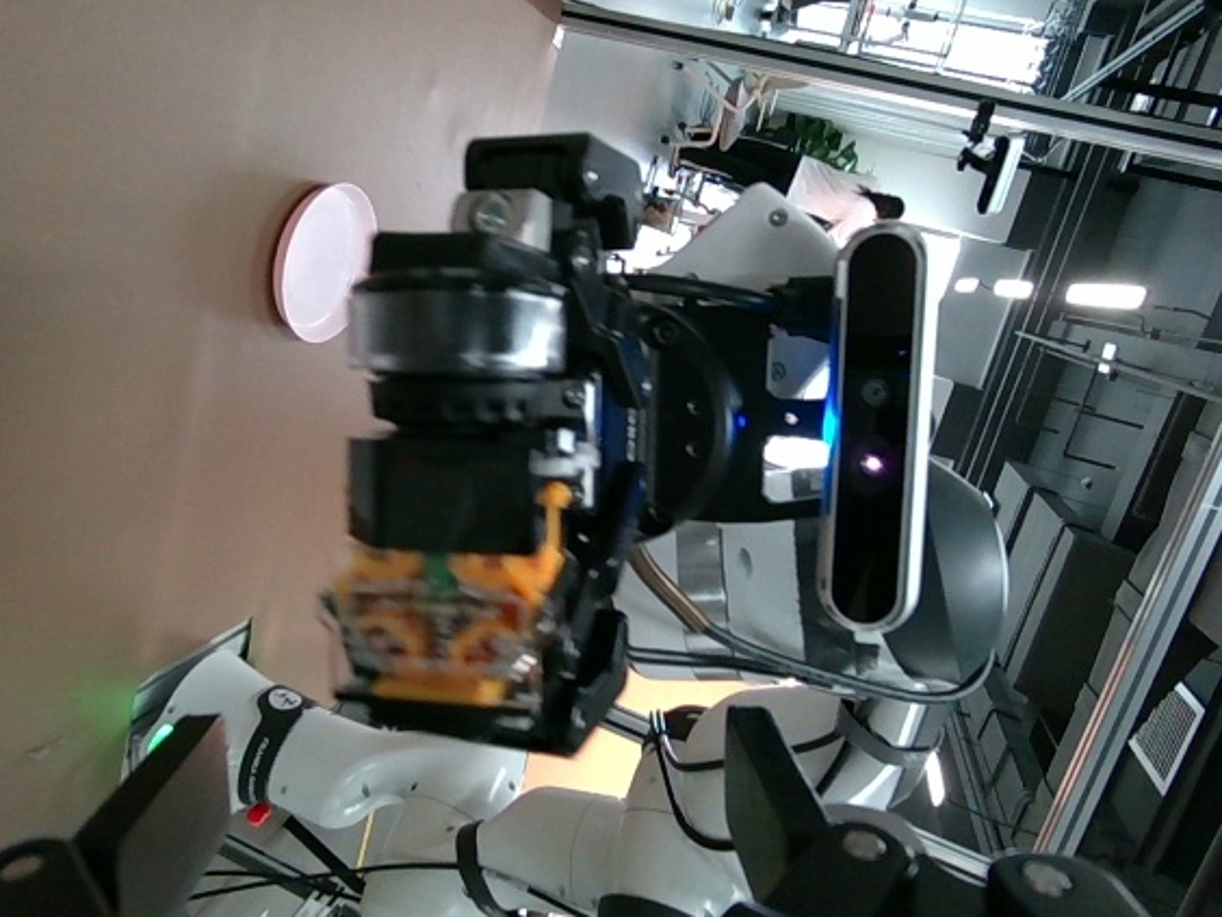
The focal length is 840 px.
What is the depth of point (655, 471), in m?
0.273
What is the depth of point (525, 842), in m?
0.757
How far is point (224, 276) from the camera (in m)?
0.841
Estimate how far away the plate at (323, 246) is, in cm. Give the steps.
Real size ≈ 18.9 cm
Edge pixels: (301, 340), (341, 182)
Size in the image = sqrt((341 - 301)^2 + (340 - 182)^2) = 163 px
Distance = focal length * real size / size in the image = 840 * 18.9 / 163 = 97.4 cm
